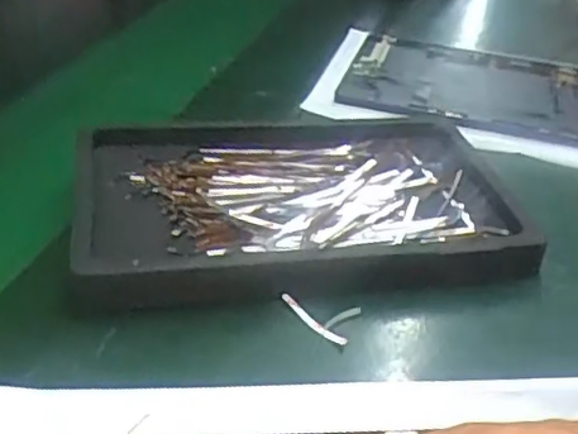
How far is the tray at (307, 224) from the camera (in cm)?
41.3
